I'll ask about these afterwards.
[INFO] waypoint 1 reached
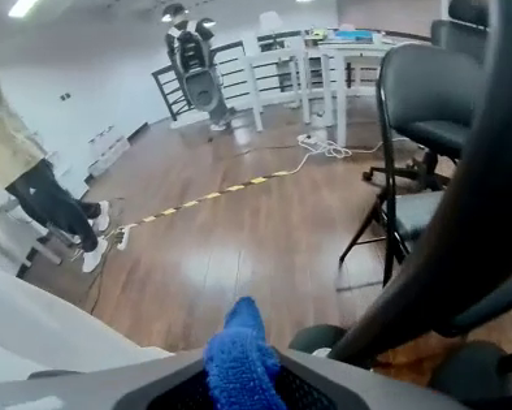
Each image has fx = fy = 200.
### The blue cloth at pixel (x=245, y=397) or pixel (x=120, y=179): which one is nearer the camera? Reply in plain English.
In this photo, of the blue cloth at pixel (x=245, y=397) and pixel (x=120, y=179), the one closer to the camera is the blue cloth at pixel (x=245, y=397).

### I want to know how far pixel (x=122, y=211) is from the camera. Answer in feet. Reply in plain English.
Along the camera's viewing axis, pixel (x=122, y=211) is 5.3 ft out.

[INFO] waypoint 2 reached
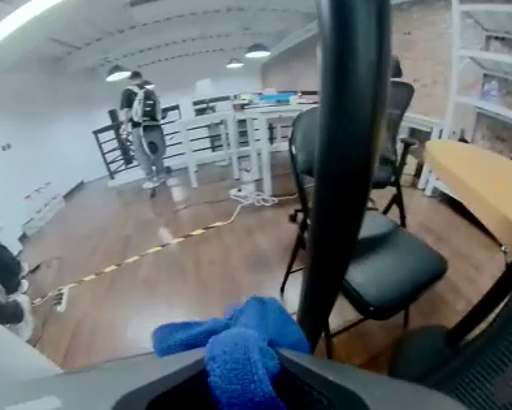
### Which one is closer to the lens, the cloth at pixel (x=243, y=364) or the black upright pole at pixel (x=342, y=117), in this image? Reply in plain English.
Out of the cloth at pixel (x=243, y=364) and the black upright pole at pixel (x=342, y=117), closest to the camera is the cloth.

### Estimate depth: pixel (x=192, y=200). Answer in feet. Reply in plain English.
From where the picture was taken, pixel (x=192, y=200) is about 6.3 ft away.

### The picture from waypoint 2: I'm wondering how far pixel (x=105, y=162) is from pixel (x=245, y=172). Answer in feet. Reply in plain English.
distance from pixel (x=245, y=172) to pixel (x=105, y=162) is roughly 7.8 ft

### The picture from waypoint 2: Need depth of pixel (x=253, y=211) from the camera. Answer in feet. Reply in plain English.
The distance between the lens and pixel (x=253, y=211) is 5.3 ft.

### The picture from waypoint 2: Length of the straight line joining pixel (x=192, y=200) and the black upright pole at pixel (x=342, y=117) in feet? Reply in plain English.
Pixel (x=192, y=200) and the black upright pole at pixel (x=342, y=117) sit about 6.3 ft from each other.

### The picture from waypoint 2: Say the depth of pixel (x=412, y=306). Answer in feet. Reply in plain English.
The camera's distance to pixel (x=412, y=306) comes out to 2.4 ft.

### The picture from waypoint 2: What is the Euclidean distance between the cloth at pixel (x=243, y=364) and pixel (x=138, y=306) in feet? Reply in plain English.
Between the cloth at pixel (x=243, y=364) and pixel (x=138, y=306), the distance is 3.7 ft.

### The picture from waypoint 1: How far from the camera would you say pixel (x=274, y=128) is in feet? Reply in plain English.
From the lens, pixel (x=274, y=128) is about 6.9 ft away.

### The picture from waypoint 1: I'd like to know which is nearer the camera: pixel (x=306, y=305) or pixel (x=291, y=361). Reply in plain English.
Comparing how far pixel (x=306, y=305) and pixel (x=291, y=361) are from the camera, the nearer is pixel (x=291, y=361).

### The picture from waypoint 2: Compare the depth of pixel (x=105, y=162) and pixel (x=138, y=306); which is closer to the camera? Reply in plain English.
Of pixel (x=105, y=162) and pixel (x=138, y=306), the camera is closer to pixel (x=138, y=306).

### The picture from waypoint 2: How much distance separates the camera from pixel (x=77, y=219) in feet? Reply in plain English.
The camera sees pixel (x=77, y=219) at a depth of 6.5 ft.

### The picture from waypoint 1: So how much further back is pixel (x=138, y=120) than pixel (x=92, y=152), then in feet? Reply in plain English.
The distance from the camera to pixel (x=138, y=120) exceeds that to pixel (x=92, y=152) by 3.9 ft.

